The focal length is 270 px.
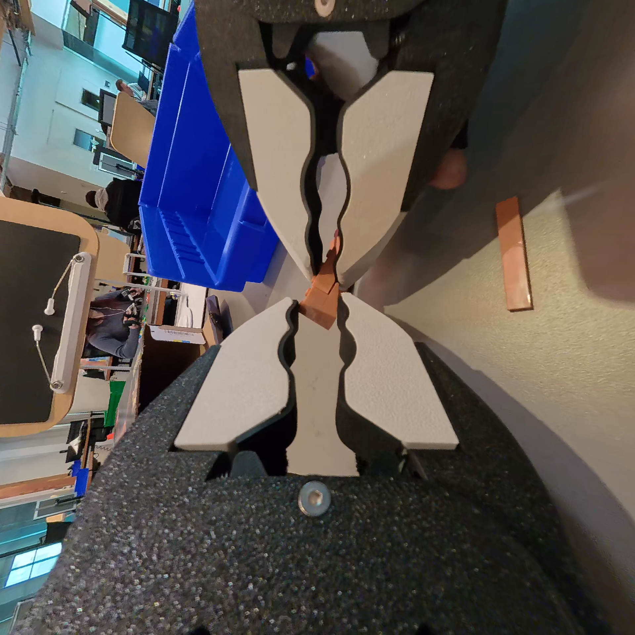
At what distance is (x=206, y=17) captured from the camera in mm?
85

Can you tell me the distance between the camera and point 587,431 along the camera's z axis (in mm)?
89

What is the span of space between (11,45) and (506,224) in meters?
8.621

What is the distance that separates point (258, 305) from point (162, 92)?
0.338 m

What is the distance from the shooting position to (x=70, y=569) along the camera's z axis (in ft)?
0.146

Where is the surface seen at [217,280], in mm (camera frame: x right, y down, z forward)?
(-90, -33, 240)

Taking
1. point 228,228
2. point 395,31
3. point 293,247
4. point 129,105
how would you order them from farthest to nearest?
point 129,105 → point 228,228 → point 293,247 → point 395,31

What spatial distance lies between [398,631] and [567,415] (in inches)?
3.76

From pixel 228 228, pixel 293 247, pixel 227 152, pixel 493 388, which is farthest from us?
pixel 227 152

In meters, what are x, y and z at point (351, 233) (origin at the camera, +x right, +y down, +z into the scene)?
(0.015, -0.036, 0.116)

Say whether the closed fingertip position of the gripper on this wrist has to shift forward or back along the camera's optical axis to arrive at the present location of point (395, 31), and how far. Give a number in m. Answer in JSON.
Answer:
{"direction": "back", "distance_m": 0.065}

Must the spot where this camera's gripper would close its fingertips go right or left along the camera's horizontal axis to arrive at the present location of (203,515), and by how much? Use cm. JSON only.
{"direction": "left", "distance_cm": 1.9}

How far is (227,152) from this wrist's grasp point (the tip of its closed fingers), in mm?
408

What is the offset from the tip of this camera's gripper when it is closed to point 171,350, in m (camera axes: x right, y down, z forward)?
(-0.218, 0.059, 0.256)

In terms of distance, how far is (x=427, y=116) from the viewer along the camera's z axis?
3.29 inches

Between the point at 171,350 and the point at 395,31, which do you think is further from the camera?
the point at 171,350

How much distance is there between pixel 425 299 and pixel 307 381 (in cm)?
10.9

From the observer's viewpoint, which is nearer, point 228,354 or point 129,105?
point 228,354

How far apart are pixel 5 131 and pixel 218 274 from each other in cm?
817.2

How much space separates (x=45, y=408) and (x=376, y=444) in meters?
0.540

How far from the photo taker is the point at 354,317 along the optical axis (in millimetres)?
108

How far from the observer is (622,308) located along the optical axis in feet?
0.284

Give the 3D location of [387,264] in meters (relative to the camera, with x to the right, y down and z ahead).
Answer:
(0.042, -0.032, 0.162)

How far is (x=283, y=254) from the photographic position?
0.258m

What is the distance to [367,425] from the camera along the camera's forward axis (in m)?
0.067

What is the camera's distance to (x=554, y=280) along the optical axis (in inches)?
3.96

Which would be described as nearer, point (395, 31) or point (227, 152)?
point (395, 31)
